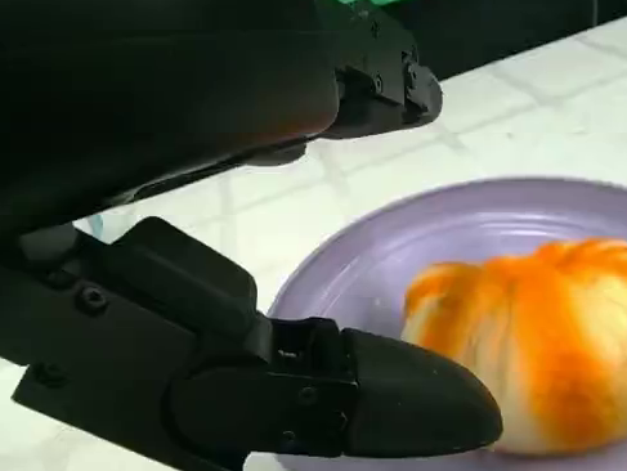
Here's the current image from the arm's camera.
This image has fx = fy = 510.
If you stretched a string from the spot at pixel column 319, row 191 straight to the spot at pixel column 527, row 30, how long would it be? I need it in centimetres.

approx 27.2 centimeters

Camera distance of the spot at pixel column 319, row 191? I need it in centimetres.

The camera is 38.8 centimeters from the spot at pixel column 319, row 191.

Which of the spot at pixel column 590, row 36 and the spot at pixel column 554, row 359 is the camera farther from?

Probably the spot at pixel column 590, row 36.

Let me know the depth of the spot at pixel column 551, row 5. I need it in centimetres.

It's 46.6 centimeters away.

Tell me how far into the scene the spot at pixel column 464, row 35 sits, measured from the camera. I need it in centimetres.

Approximately 47.3 centimeters.

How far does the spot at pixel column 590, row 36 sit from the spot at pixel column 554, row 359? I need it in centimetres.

approx 44.2 centimeters

